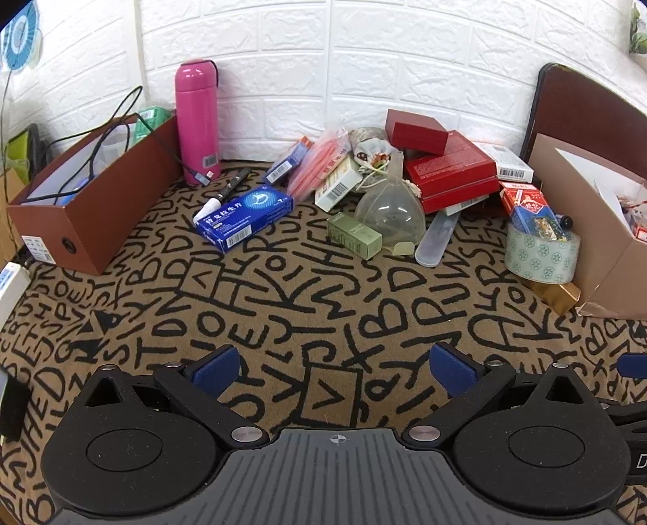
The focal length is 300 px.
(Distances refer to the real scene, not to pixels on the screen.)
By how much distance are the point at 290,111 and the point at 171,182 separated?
0.720 feet

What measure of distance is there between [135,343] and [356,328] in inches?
8.02

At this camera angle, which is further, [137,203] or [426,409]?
[137,203]

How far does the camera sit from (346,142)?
1.173ft

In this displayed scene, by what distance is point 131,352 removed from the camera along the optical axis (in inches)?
8.70

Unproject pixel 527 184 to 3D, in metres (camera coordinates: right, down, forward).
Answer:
(0.247, -0.117, 0.322)

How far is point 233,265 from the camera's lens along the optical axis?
0.304 metres

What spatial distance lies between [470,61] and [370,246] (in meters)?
0.325

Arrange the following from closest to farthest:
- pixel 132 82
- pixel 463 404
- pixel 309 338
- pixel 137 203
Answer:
pixel 463 404 → pixel 309 338 → pixel 137 203 → pixel 132 82

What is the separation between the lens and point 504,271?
0.307 m

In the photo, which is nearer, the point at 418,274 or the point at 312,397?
the point at 312,397

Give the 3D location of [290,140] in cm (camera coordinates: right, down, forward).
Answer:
(-7.5, -22.0, 45.6)

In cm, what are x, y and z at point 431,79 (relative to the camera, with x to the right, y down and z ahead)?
(13.8, -28.5, 35.8)

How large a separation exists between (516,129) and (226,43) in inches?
18.74

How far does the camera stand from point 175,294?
0.271 m

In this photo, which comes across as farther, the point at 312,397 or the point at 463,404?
the point at 312,397

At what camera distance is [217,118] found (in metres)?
0.432

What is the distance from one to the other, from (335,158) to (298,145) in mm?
89

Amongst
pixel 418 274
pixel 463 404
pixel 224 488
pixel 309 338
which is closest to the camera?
pixel 224 488

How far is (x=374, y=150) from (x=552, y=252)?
0.760 ft

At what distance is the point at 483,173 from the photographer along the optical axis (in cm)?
30.7

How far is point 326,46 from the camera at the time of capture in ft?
1.122

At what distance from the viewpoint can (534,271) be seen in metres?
0.266
